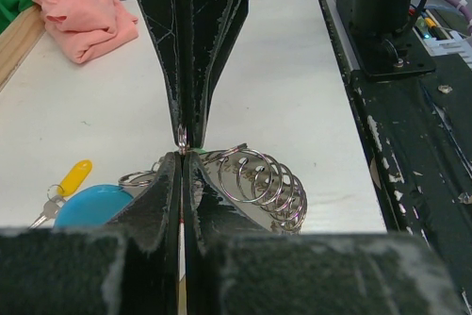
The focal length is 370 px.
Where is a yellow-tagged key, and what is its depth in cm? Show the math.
Position in the image: (81, 170)
Edges: (61, 195), (88, 160)
Apparent size = sqrt((88 - 61)^2 + (195 - 160)^2) = 44 px
Real size: about 4.6 cm
Distance from the camera = focal length * real size / apparent size = 370 * 4.6 / 44 = 38.7 cm
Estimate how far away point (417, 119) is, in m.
0.342
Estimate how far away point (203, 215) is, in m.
0.084
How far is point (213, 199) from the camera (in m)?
0.094
